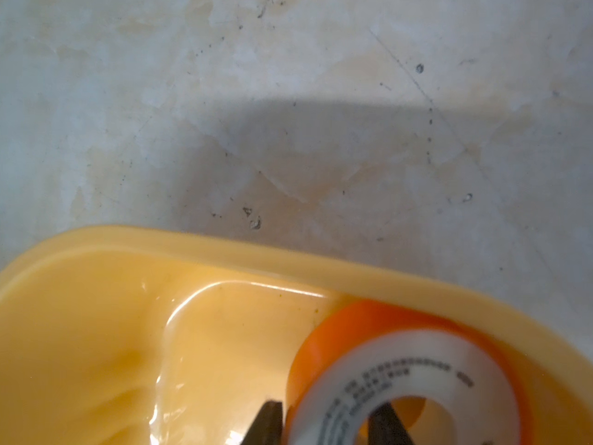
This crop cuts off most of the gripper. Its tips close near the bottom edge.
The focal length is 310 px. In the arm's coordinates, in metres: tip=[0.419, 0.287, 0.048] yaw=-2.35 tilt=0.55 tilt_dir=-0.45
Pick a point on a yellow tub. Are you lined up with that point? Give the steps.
Yellow tub: at (138, 401)
Going straight down, the gripper lands at: (316, 418)
Offset right in the picture ≈ -0.078 m
Offset up in the picture ≈ -0.009 m, ignoring height (the point only appears above the landing spot because of the viewpoint)
Picture right, in the arm's axes = (cos(yaw), sin(yaw)) = (cos(-2.35), sin(-2.35)) = (-0.703, -0.711)
Picture up, in the arm's axes = (-sin(yaw), cos(yaw)) = (0.711, -0.703)
Move = offset right × picture right + offset up × picture up = -0.078 × (-0.703, -0.711) + (-0.009) × (0.711, -0.703) = (0.048, 0.062) m
Goal = tip + move = (0.419, 0.287) + (0.048, 0.062) = (0.467, 0.349) m
Distance to move = √(0.048² + 0.062²) = 0.078 m
Lined up (within 0.02 m)? 0.078 ≥ 0.02, so no
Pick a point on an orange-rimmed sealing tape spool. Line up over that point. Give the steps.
Orange-rimmed sealing tape spool: at (383, 353)
Going straight down, the gripper lands at: (316, 418)
Offset right in the picture ≈ 0.019 m
Offset up in the picture ≈ 0.025 m
Picture right, in the arm's axes = (cos(yaw), sin(yaw)) = (cos(-2.35), sin(-2.35)) = (-0.703, -0.711)
Picture up, in the arm's axes = (-sin(yaw), cos(yaw)) = (0.711, -0.703)
Move = offset right × picture right + offset up × picture up = 0.019 × (-0.703, -0.711) + 0.025 × (0.711, -0.703) = (0.004, -0.031) m
Goal = tip + move = (0.419, 0.287) + (0.004, -0.031) = (0.423, 0.256) m
Distance to move = √(0.004² + (-0.031)²) = 0.031 m
Lined up before the move (within 0.02 m)? 0.031 ≥ 0.02, so no
